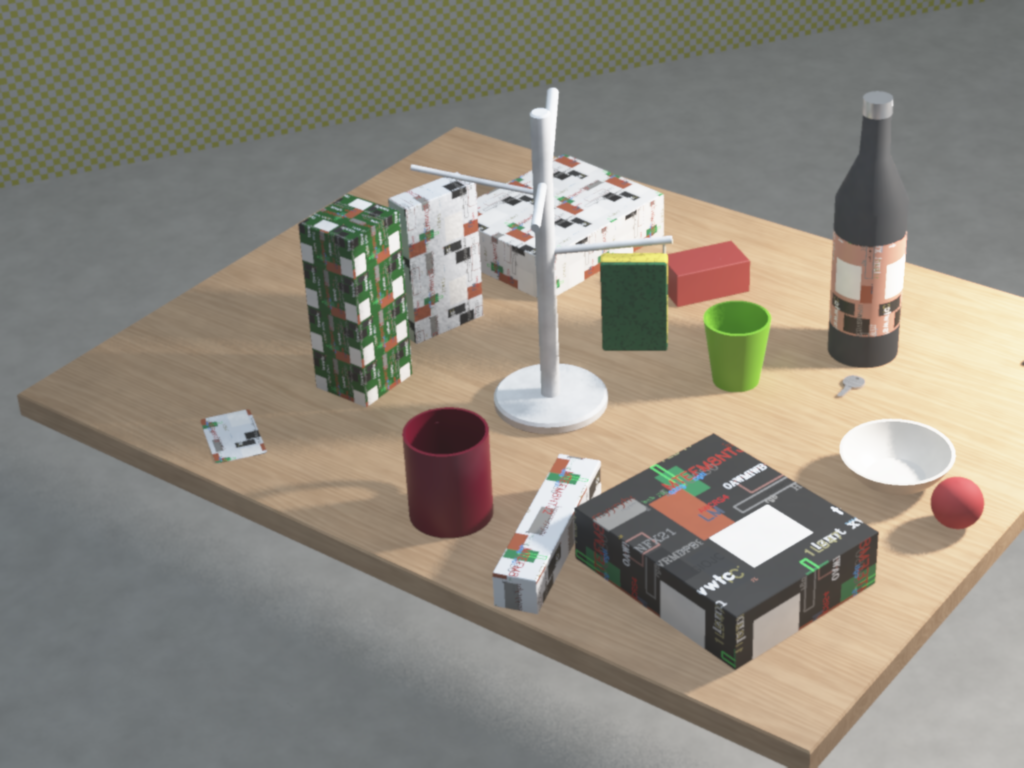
Q1. For a two-finger grasp, how wide is the sponge @ 634,301?
A1. 0.07 metres

Q2. Verify: width of the mug @ 448,472 > 0.1 metres? Reply YES or NO.
A2. NO

Q3. I need the length of the mug @ 448,472.
A3. 0.13 metres

